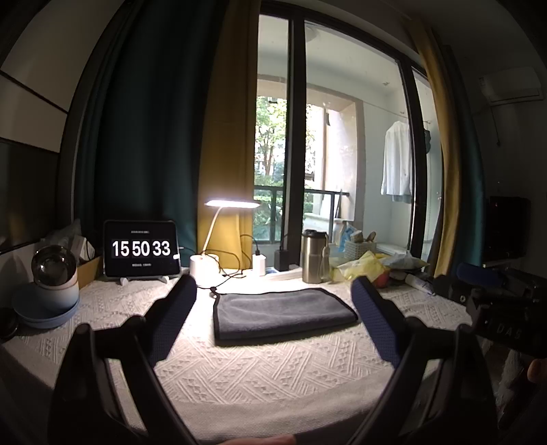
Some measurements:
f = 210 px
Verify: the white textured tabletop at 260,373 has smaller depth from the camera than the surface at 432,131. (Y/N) Y
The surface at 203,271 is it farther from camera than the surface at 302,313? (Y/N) Y
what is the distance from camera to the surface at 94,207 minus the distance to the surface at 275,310 8.9 cm
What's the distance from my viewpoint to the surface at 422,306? 40.8 cm
